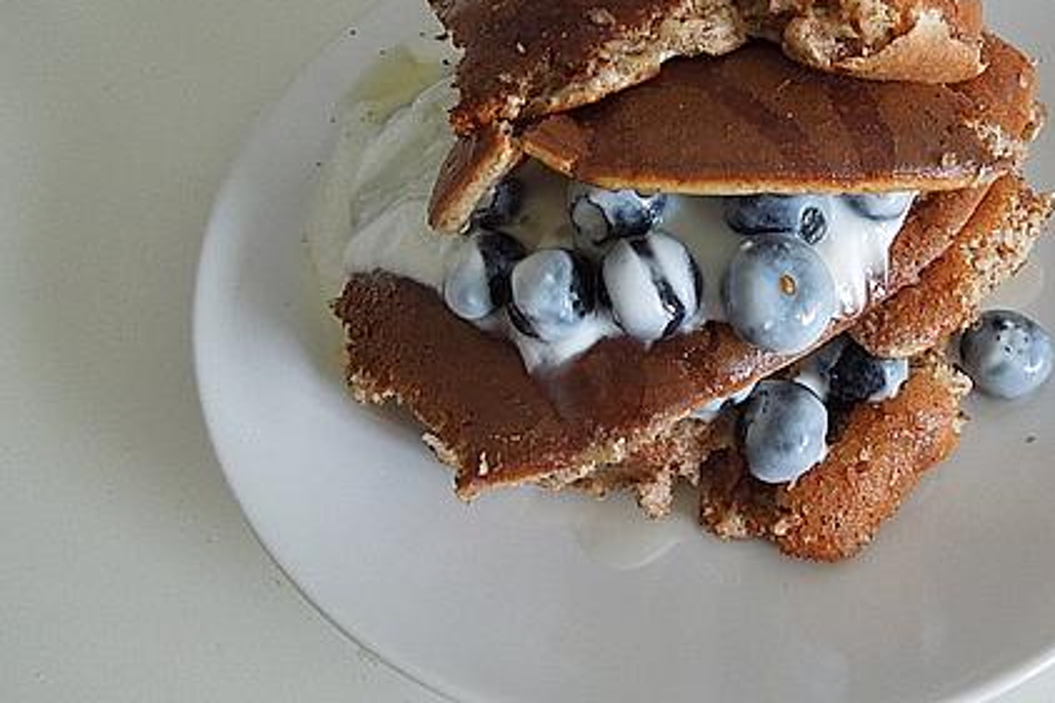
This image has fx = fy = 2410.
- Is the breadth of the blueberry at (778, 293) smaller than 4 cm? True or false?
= true
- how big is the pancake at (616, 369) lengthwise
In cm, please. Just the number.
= 11.7
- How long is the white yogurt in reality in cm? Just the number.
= 10.5
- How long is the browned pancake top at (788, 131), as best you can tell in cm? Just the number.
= 8.6
